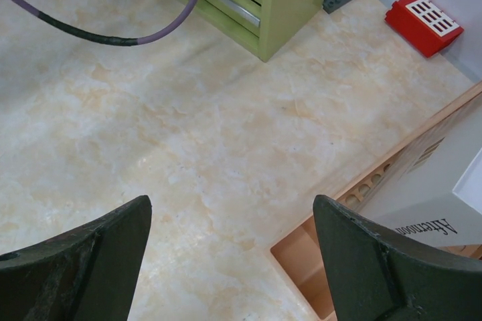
Left or right of the gripper: the drawer at (246, 13)?
right

How far forward, along the gripper's axis, is the drawer at (246, 13) from the tips of the jaws (m)? Round it. Digits only.
0.35

